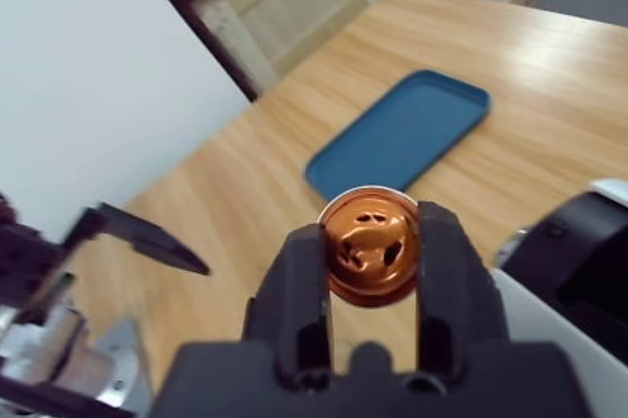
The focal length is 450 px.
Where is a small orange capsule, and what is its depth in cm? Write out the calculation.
Pixel: (372, 247)
Edge pixels: (369, 187), (369, 307)
Size in the image = 307 - 187 = 120 px
True size ≈ 3.1 cm
Depth = focal length · true size / size in the image = 450 · 3.1 / 120 = 11.6 cm
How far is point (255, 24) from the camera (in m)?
0.965
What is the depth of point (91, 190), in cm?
79.1
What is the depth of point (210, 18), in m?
0.914
